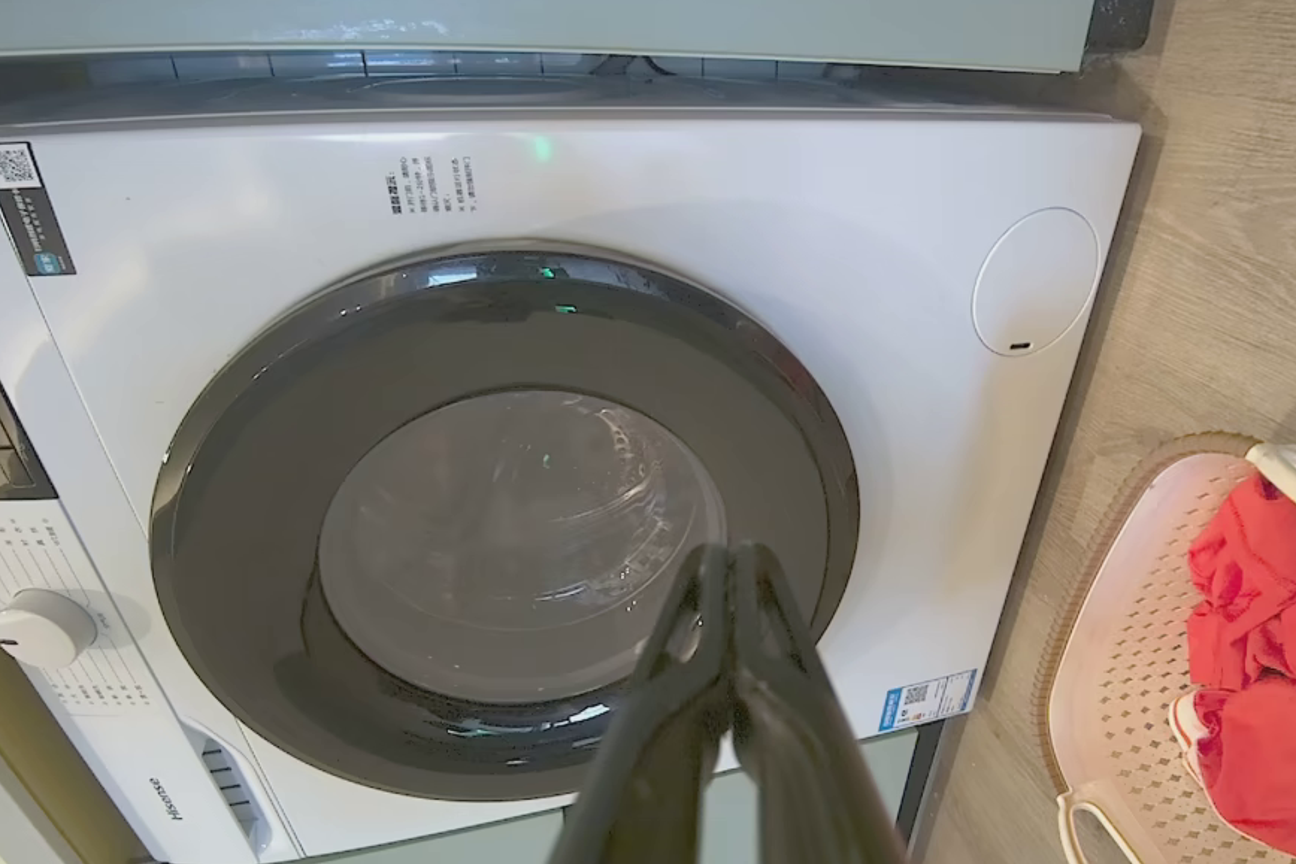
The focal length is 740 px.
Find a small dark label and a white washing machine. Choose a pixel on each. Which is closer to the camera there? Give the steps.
Small dark label: pixel (6, 160), depth ≈ 36.5 cm
White washing machine: pixel (332, 361), depth ≈ 42.0 cm
Comparison: 36.5 < 42.0
Answer: small dark label
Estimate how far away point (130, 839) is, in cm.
60.6
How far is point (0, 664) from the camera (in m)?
0.496
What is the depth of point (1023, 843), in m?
0.789
